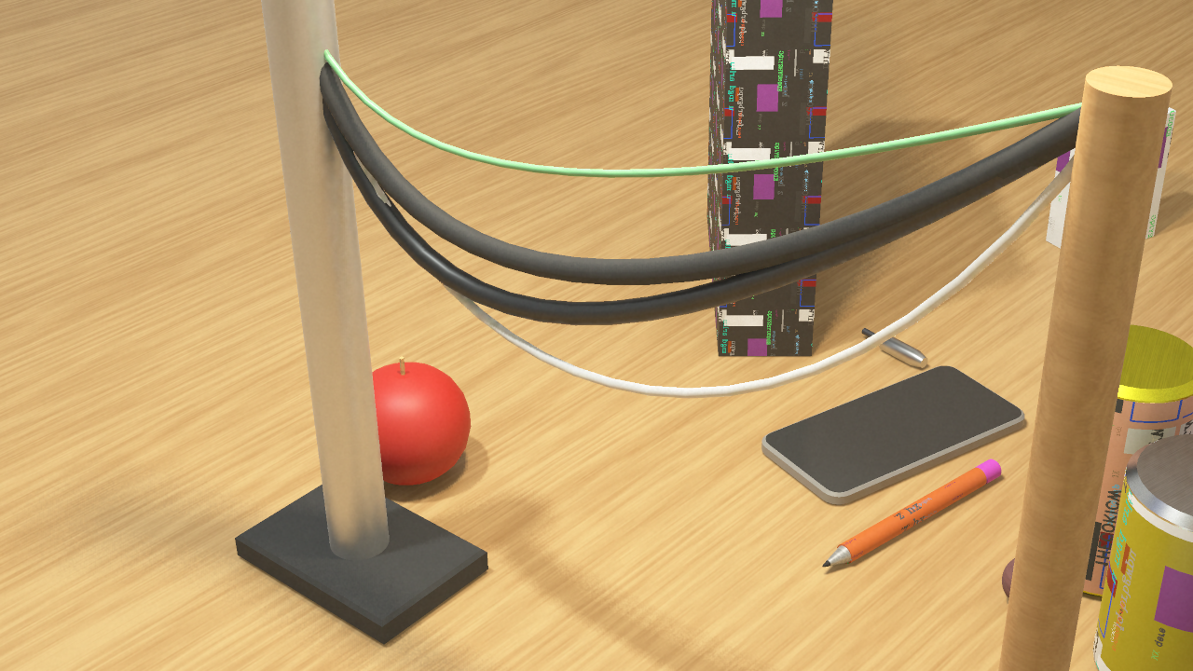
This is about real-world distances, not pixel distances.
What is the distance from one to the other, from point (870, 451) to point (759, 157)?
179mm

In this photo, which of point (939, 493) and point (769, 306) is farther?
point (769, 306)

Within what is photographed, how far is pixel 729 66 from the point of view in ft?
2.951

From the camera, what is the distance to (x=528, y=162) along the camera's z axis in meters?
1.245

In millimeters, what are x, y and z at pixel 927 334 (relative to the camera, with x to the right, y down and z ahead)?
(208, -1, 1016)

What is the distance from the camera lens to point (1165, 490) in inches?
27.10

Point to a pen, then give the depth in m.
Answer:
[914,513], 0.842 m

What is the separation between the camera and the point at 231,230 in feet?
3.788

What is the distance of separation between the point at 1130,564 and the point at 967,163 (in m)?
0.577

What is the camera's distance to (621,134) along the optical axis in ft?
4.226

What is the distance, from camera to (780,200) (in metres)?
0.941

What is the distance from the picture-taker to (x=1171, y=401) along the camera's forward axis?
73.4cm

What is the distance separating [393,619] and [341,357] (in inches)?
5.09

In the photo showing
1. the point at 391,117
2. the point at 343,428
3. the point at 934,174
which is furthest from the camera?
the point at 934,174

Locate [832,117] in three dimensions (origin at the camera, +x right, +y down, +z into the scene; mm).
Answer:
(191, -176, 1310)

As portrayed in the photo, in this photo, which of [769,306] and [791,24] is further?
[769,306]

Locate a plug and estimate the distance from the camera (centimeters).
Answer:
(901, 350), 98.3 centimeters

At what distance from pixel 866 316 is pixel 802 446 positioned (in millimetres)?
167

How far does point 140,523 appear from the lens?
0.862 m
